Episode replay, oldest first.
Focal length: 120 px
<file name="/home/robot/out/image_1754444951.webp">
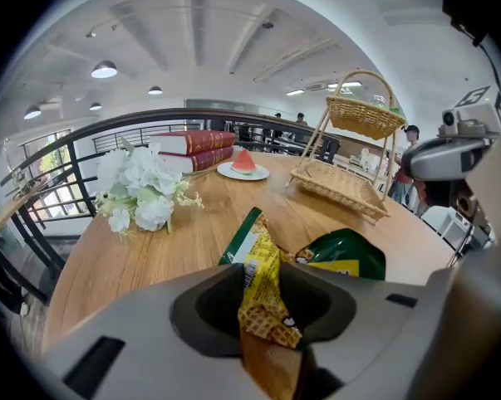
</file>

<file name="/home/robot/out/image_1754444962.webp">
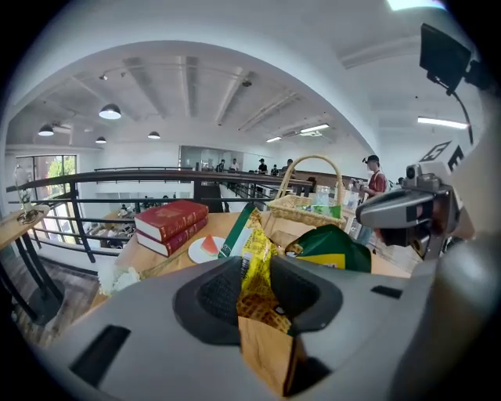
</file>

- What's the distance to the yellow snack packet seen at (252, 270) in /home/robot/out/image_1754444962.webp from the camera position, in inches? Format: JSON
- {"estimate_in": 3.9}
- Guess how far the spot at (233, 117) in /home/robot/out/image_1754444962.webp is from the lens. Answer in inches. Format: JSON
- {"estimate_in": 173.5}
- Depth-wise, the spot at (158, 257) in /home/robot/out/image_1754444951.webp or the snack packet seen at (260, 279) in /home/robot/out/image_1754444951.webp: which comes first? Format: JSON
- {"estimate": "snack packet seen at (260, 279) in /home/robot/out/image_1754444951.webp"}
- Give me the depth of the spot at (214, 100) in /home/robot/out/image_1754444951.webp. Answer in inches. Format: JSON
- {"estimate_in": 171.9}
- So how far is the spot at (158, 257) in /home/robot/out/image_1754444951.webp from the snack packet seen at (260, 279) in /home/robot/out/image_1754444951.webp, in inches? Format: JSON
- {"estimate_in": 4.5}
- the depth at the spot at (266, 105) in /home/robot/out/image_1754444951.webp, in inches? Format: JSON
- {"estimate_in": 186.3}
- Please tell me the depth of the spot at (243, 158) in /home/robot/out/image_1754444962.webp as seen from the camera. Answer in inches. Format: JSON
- {"estimate_in": 231.9}
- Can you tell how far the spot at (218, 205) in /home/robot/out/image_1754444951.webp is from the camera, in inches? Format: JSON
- {"estimate_in": 8.6}
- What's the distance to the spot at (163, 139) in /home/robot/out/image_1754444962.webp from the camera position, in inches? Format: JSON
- {"estimate_in": 161.3}
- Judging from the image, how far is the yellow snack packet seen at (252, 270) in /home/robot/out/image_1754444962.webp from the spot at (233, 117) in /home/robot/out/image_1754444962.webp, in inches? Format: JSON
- {"estimate_in": 222.9}
